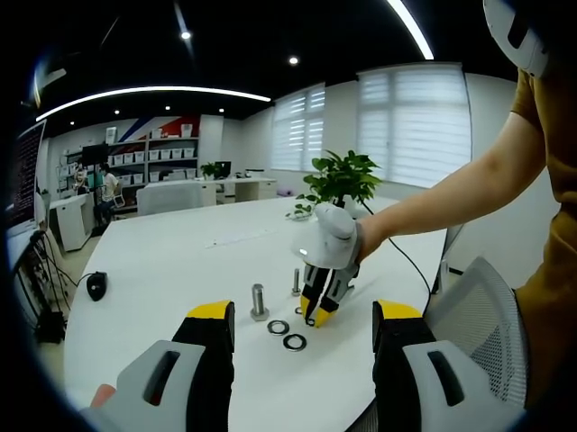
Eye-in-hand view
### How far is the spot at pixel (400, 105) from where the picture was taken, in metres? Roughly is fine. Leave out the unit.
1.88

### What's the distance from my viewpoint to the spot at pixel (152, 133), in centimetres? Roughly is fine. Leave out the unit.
281

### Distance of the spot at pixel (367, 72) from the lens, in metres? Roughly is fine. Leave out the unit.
2.08

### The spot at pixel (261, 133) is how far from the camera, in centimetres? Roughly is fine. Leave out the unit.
423

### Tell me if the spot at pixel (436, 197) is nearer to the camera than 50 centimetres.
Yes

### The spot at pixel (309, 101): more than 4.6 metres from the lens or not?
No

